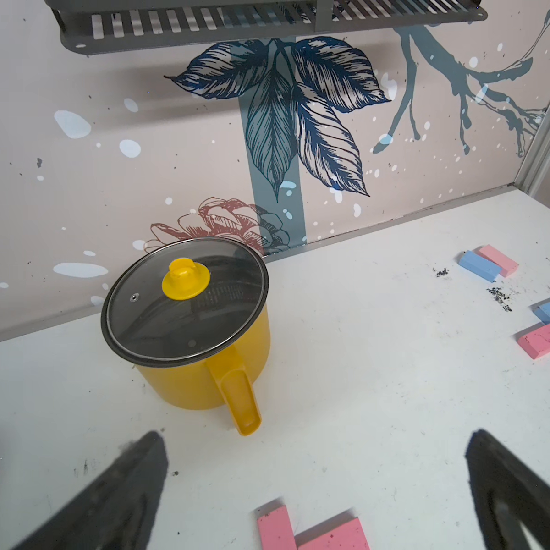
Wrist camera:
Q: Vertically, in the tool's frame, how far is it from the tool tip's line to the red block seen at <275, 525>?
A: 24 centimetres down
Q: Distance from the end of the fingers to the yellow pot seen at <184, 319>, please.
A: ~25 centimetres
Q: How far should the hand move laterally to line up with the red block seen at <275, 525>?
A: 4 centimetres left
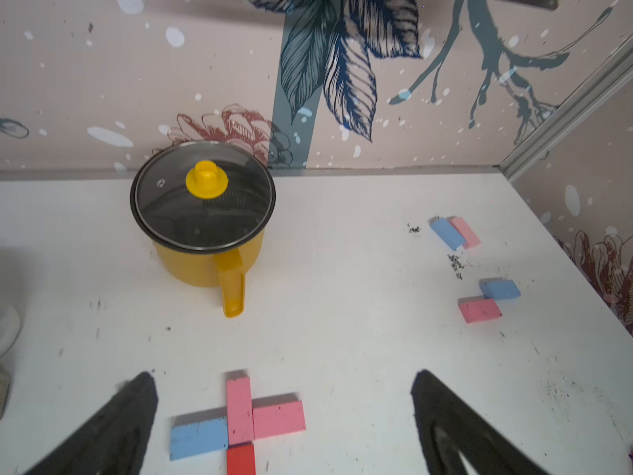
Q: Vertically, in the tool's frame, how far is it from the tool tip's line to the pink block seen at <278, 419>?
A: 24 centimetres down
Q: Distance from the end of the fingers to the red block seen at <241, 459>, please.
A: ~27 centimetres
